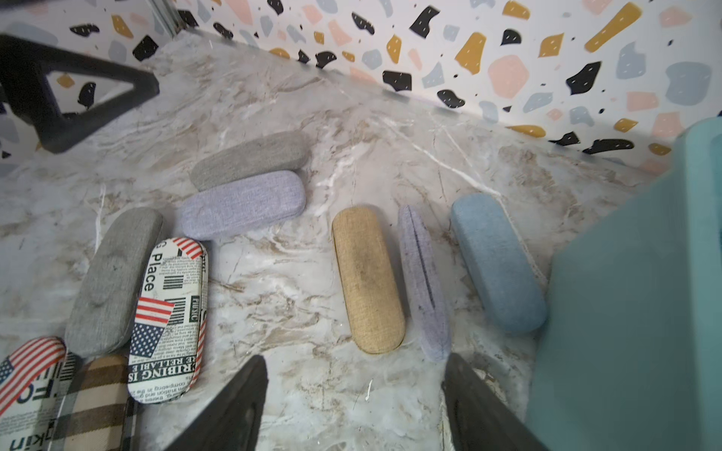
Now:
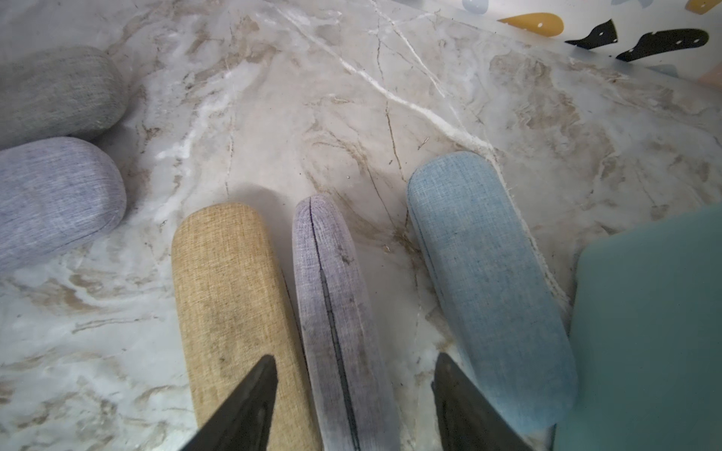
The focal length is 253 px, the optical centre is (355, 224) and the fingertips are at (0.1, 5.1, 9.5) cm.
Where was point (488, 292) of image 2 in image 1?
[494, 258]
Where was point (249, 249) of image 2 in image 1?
[372, 227]
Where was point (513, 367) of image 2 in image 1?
[508, 294]
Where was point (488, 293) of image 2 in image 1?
[494, 258]
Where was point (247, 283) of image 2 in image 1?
[372, 241]
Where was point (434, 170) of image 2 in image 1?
[466, 200]
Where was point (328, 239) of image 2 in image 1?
[418, 218]
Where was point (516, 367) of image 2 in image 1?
[510, 294]
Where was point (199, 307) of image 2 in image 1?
[350, 249]
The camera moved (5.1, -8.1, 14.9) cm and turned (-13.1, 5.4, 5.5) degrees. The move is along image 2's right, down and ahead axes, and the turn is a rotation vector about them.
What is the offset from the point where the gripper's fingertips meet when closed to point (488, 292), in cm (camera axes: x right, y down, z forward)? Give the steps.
Same point in image 1: (494, 258)
Lens distortion: small
With the camera's turn undone = (494, 258) rotated by (13.1, -5.4, -5.5) degrees = (464, 188)
Shift in y = 188 - 292 = -104 px
Pixels from centre = 188 - 224 = -36 px
Depth = (focal length * move down - pixels from centre * move ahead) / shift = (253 * (-8.1) - (-36) * 14.9) / (-104) = (-2049.3 - (-536.4)) / (-104) = -1512.9 / (-104) = 14.5 cm
Right of the camera ~ 7.6 cm
Down from the camera ~ 3.7 cm
From the fingertips = (right, down, depth) - fingertips = (7.6, 3.7, 14.5) - (0.1, 5.1, 9.5) = (7.5, -1.4, 5.0) cm
Between the fingers? no
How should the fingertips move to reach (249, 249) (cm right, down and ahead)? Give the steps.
Same point in image 1: (372, 227)
Lens distortion: small
With the camera's turn undone = (372, 227) rotated by (13.1, -5.4, -5.5) degrees = (346, 168)
Shift in x = 346 - 249 = 97 px
Pixels from centre = 346 - 355 = -9 px
Depth = (focal length * move right - pixels from centre * move ahead) / shift = (253 * 5.1 - (-9) * 14.9) / 97 = (1290.3 - (-134.1)) / 97 = 1424.4 / 97 = 14.7 cm
Right of the camera = (x - centre x) * depth / focal length = (249 - 355) * 14.7 / 253 = -6.2 cm
Down from the camera = (y - centre y) * depth / focal length = (249 - 224) * 14.7 / 253 = 1.5 cm
From the fingertips = (right, down, depth) - fingertips = (-6.2, 1.5, 14.7) - (0.1, 5.1, 9.5) = (-6.3, -3.6, 5.2) cm
Between the fingers? no
